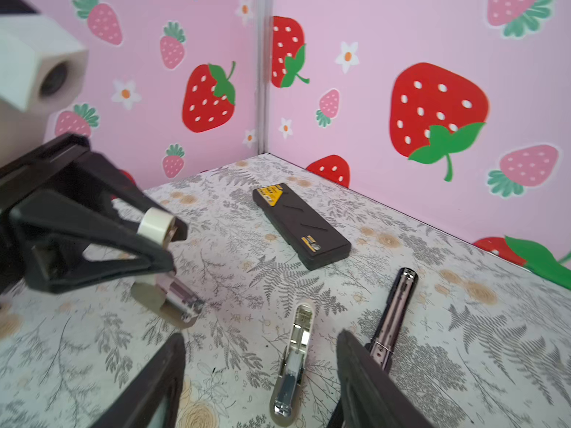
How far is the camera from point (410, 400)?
0.924ft

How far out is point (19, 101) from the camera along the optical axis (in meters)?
0.088

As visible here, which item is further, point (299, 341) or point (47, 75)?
point (299, 341)

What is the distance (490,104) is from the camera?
0.455 metres

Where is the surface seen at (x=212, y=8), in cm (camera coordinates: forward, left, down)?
(59.9, 19.0, -49.4)

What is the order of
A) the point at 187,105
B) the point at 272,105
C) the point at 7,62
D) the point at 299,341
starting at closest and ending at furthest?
1. the point at 7,62
2. the point at 299,341
3. the point at 187,105
4. the point at 272,105

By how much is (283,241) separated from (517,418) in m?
0.339

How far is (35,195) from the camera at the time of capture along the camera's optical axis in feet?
0.379

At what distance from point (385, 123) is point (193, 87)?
500 millimetres

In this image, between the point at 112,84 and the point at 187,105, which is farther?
the point at 187,105

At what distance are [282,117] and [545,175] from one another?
0.606 meters

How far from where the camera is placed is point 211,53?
64.2 cm

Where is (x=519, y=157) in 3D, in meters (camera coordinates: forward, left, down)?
(0.452, -0.388, -0.089)

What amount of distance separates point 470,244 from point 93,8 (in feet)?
2.884

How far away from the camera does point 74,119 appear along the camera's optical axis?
0.485 meters

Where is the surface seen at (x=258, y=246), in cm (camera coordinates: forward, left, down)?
(45.7, 5.2, 5.5)

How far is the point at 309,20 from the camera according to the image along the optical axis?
2.058ft

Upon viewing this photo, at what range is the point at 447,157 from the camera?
52.3 cm

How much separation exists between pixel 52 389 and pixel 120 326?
0.080 m

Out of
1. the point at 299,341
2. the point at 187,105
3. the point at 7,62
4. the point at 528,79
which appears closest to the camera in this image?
the point at 7,62

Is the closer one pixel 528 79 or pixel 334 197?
pixel 528 79

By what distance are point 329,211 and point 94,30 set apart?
0.608 m

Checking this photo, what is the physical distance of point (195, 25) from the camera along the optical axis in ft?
1.924
